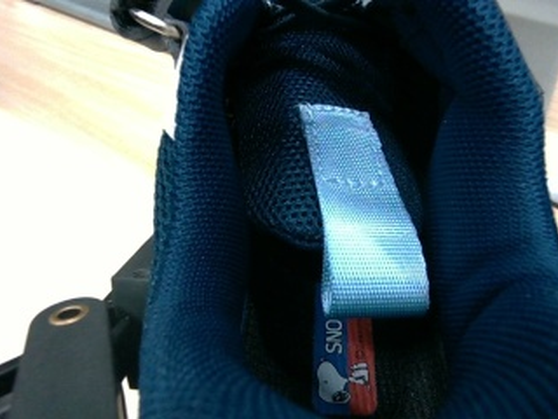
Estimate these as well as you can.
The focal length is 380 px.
If you stretched a string from the point at column 412, row 238 straight to the point at column 168, row 75, how long would it be? -> About 10.1 in.
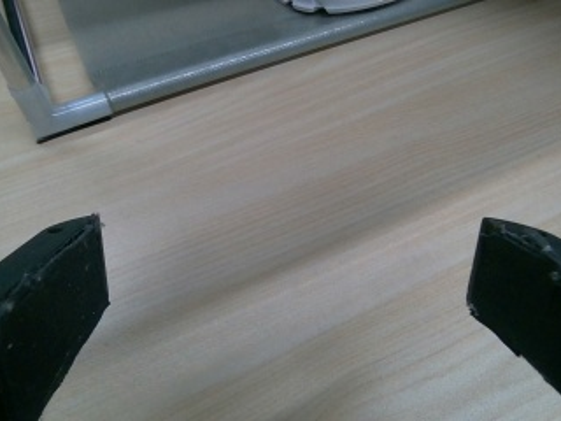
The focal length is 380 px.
If you stretched a string from the point at column 85, row 258 straight to the point at column 409, row 107, how long would it be? -> About 6.8 in.
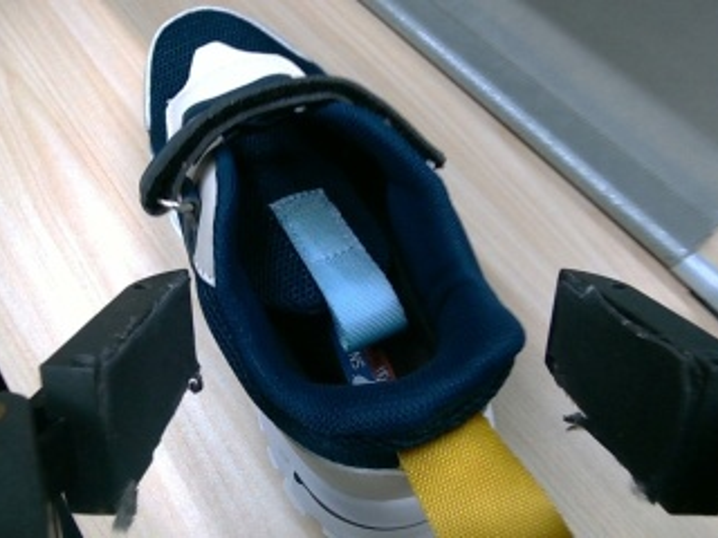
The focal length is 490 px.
If you stretched a string from the point at column 90, row 216 straight to the point at column 391, row 180, how long would it be? -> About 6.0 in.
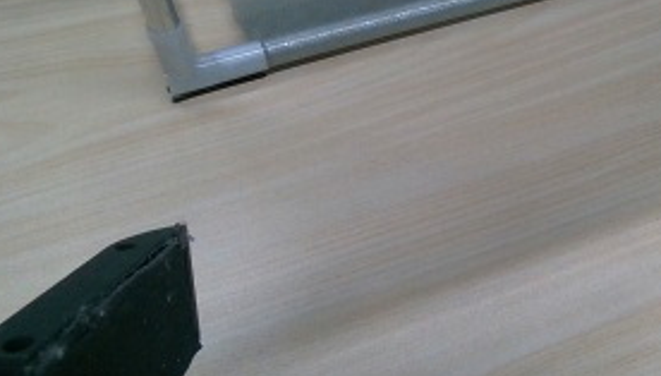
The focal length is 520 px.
If you stretched a string from the point at column 659, row 92 straight to the point at column 504, row 346, how long would it be? -> About 4.8 in.
